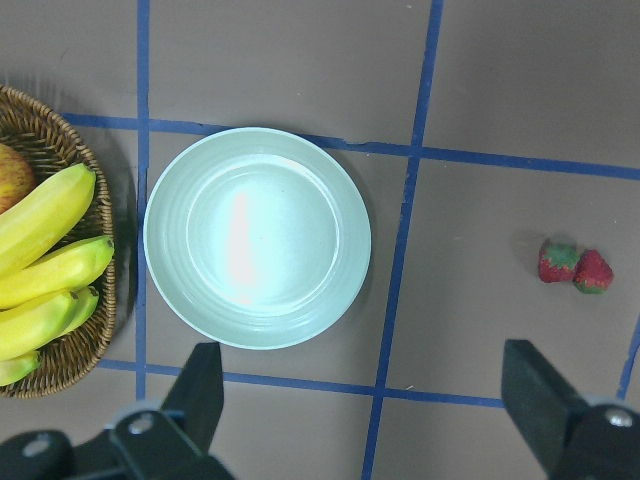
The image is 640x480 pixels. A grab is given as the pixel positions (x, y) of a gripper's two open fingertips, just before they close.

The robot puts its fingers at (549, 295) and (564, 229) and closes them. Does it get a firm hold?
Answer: Yes

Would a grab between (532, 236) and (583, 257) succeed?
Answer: No

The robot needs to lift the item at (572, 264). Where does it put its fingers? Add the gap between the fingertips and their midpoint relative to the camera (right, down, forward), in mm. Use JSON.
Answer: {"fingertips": [[548, 290], [554, 233]], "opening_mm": 54, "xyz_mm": [203, 22, 424]}

